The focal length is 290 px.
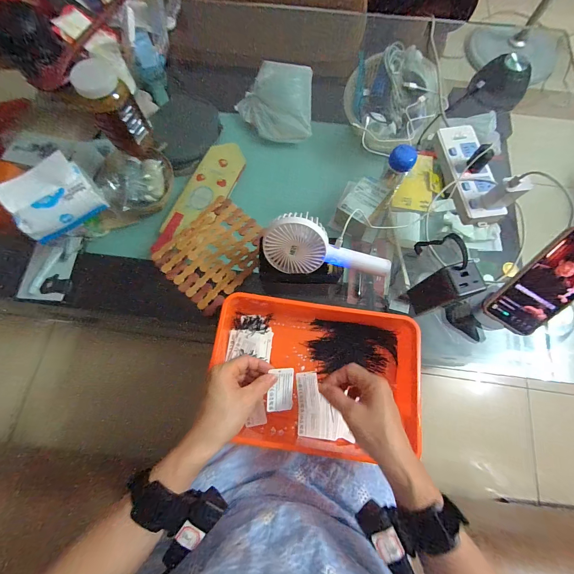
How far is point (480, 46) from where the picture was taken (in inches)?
61.10

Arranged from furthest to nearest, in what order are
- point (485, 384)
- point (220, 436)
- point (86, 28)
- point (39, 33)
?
point (485, 384) → point (86, 28) → point (39, 33) → point (220, 436)

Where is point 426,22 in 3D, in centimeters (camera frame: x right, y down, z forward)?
(42.8, -81.1, 87.6)

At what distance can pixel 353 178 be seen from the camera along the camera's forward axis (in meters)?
0.81

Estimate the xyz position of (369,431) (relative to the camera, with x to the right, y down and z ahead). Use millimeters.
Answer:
(86, 151, 299)

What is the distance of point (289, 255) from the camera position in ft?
1.51

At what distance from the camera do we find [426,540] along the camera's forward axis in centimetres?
27.3

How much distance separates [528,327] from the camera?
45.3 centimetres

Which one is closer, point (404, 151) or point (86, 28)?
point (404, 151)

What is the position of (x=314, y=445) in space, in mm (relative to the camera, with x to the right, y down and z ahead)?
(43, 248, 446)

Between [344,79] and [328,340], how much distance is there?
0.77 metres

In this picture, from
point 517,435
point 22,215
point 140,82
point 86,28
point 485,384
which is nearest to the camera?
point 22,215

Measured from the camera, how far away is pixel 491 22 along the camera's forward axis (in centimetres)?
152.0

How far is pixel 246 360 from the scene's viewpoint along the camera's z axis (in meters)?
0.37

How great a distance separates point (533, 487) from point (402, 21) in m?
1.52

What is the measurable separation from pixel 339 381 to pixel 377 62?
2.957 ft

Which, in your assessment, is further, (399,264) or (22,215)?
(399,264)

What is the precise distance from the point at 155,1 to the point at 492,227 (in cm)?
97.6

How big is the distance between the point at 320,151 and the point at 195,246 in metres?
0.51

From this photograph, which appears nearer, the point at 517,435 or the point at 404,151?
the point at 404,151

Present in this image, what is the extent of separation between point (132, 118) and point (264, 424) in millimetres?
625

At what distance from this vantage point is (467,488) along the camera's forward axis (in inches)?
42.73

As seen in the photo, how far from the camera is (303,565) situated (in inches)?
11.30
